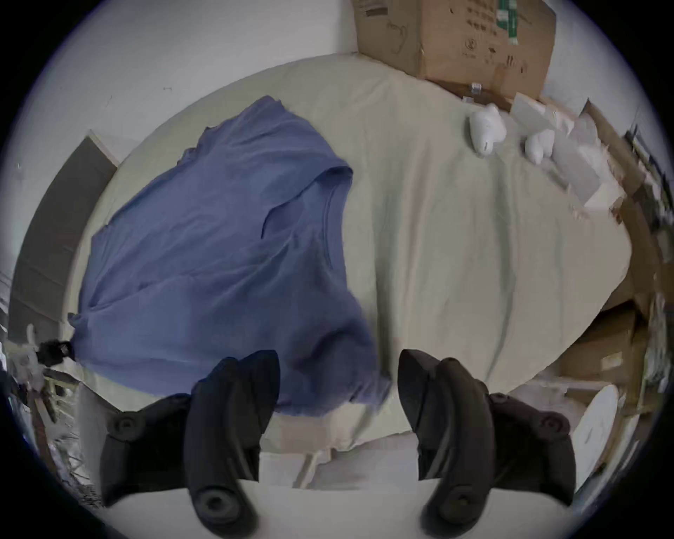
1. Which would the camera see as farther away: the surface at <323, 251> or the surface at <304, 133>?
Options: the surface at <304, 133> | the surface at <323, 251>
the surface at <304, 133>
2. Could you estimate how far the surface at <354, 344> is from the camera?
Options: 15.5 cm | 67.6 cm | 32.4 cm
15.5 cm
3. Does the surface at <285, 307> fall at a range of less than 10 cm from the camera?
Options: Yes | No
No
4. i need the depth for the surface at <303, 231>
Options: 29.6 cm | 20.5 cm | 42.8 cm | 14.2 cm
20.5 cm
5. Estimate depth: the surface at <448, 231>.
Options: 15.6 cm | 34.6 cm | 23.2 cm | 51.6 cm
15.6 cm
